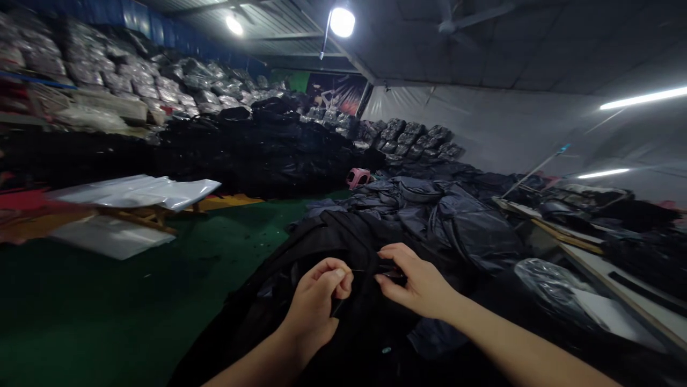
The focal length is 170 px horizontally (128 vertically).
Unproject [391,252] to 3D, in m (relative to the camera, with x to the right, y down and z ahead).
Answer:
(0.064, 0.112, 0.251)

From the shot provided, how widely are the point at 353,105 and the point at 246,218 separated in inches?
224.78

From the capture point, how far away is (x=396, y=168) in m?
3.909

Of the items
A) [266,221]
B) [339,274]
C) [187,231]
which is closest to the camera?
[339,274]

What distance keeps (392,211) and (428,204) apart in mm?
299

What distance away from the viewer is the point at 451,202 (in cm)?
116.9

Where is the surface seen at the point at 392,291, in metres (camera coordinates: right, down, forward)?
(0.056, 0.159, 0.212)

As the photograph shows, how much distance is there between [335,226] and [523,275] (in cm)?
83.3

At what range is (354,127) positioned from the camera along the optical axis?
481.1 cm

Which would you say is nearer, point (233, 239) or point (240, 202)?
point (233, 239)

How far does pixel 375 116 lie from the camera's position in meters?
5.208

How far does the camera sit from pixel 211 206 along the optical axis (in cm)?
142.5

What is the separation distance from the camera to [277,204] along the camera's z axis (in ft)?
5.694

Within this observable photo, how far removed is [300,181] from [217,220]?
0.914 metres

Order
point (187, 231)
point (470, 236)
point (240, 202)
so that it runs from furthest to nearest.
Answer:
point (240, 202), point (187, 231), point (470, 236)

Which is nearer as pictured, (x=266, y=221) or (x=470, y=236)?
(x=470, y=236)

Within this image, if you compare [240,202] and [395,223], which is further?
[240,202]

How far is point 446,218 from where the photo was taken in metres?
1.108

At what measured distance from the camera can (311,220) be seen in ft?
1.433

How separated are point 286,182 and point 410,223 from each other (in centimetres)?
138.5

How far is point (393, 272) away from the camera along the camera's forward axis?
23.7 centimetres

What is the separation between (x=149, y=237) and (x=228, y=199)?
0.701 m

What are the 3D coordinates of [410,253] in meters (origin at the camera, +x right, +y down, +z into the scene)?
(0.090, 0.112, 0.248)
